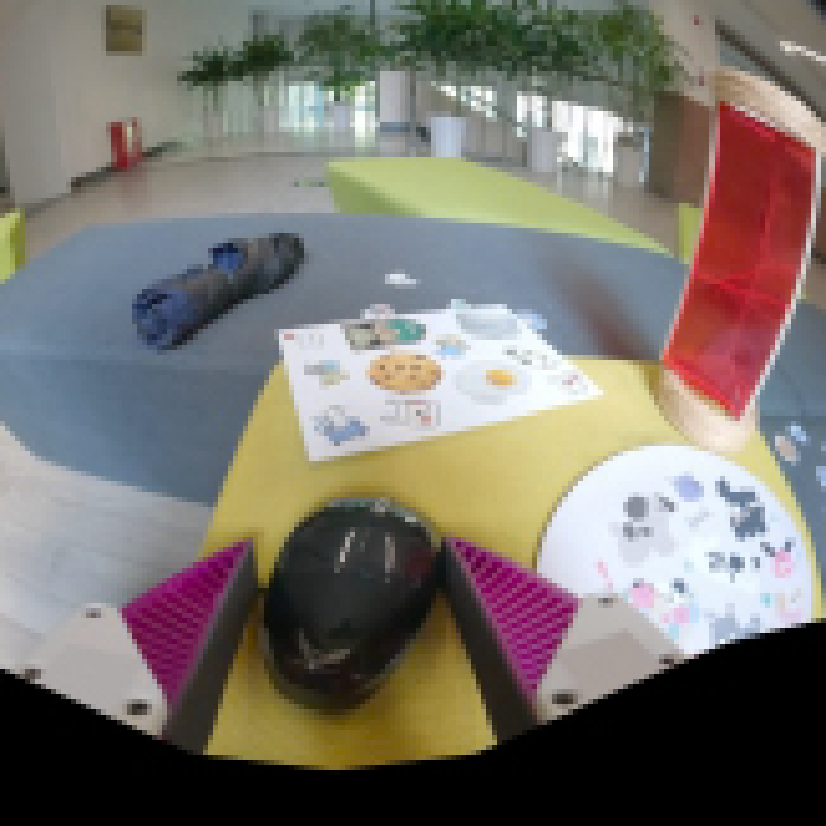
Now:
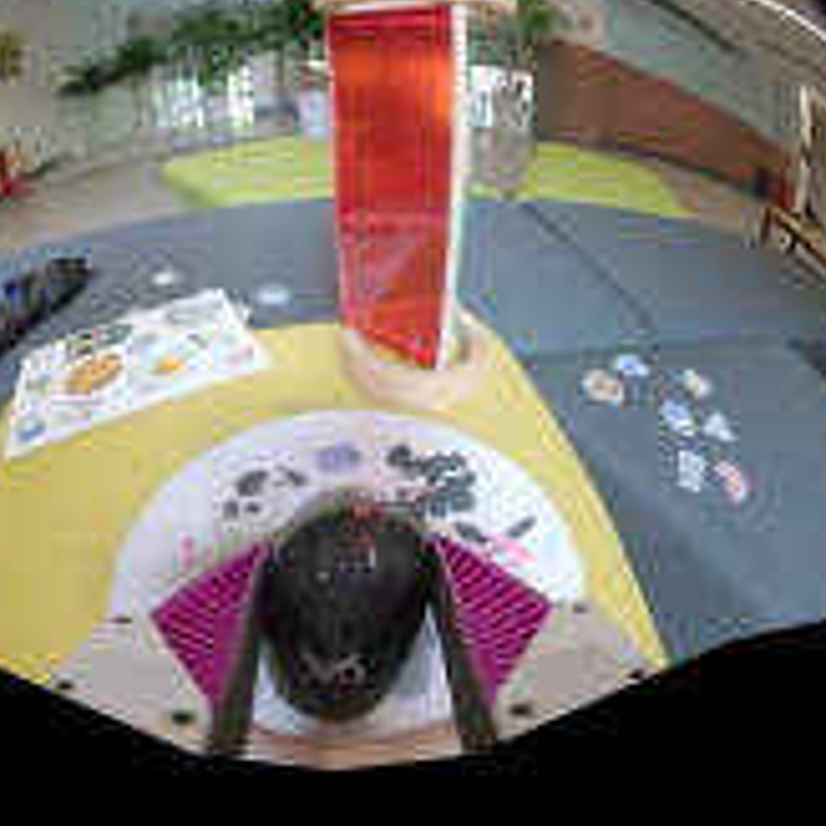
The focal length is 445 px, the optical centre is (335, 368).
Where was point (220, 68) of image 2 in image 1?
[347, 78]
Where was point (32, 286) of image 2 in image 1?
[249, 255]
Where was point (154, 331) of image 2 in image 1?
[458, 337]
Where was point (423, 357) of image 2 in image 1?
[734, 408]
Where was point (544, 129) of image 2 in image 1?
[660, 183]
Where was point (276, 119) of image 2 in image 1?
[403, 137]
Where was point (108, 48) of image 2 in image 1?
[234, 40]
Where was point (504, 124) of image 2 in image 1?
[623, 173]
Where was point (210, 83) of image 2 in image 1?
[335, 91]
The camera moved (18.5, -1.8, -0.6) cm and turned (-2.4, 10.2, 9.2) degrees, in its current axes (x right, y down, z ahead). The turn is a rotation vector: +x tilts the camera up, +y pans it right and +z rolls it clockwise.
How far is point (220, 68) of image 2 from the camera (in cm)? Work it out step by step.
Match in image 1: (347, 78)
Lens distortion: too large to triangulate
Estimated depth ≈ 467.5 cm
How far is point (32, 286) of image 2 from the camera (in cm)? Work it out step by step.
Match in image 1: (249, 255)
Lens distortion: too large to triangulate
Estimated depth ≈ 46.6 cm
